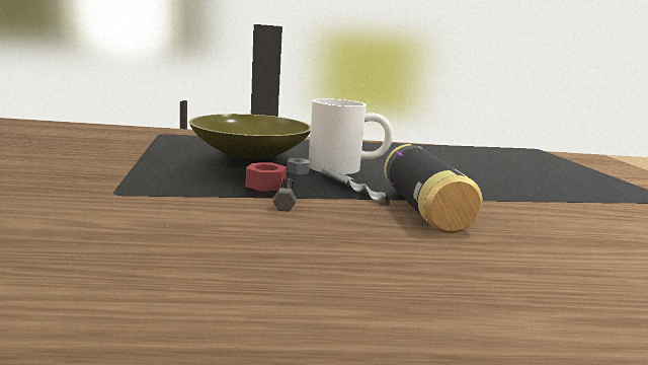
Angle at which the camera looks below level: 16 deg
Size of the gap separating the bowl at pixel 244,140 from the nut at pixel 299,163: 2.0 cm
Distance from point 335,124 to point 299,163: 6.4 cm
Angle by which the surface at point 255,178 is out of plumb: 0 deg
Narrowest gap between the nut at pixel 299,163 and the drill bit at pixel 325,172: 1.7 cm
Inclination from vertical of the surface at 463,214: 0 deg
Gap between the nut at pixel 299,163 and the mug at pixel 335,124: 0.9 cm
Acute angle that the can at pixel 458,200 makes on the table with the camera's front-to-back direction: 10 deg
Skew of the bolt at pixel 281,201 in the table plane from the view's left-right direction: 89 deg
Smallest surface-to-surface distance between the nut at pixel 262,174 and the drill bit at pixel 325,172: 5.5 cm
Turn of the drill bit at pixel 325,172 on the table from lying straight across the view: 57 deg
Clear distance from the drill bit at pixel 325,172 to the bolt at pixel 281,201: 6.1 cm
